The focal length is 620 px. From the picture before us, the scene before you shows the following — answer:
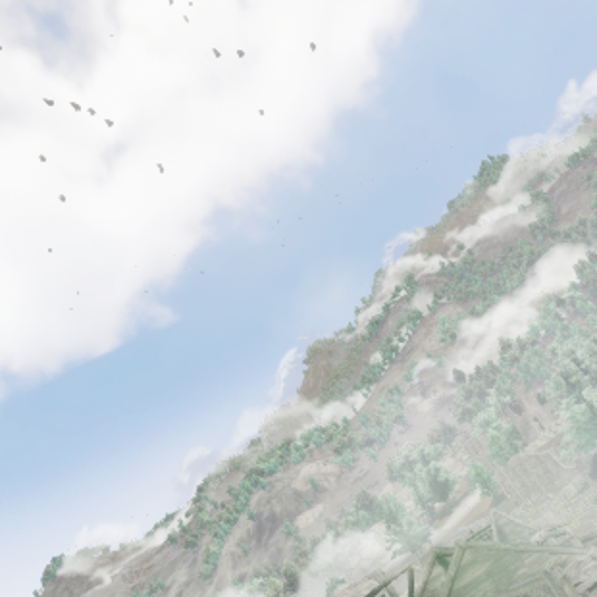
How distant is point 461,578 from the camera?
23.8m

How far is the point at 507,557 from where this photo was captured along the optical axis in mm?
23896

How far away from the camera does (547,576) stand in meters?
11.0

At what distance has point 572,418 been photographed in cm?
6599

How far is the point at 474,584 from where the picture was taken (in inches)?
930
